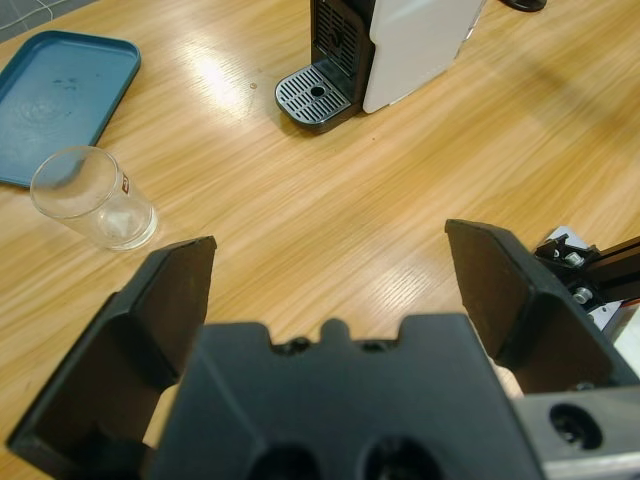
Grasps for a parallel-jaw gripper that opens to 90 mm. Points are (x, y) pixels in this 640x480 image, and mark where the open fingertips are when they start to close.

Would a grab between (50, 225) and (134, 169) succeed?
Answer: Yes

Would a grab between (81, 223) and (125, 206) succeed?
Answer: No

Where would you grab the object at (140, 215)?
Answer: [[56, 232], [132, 166]]

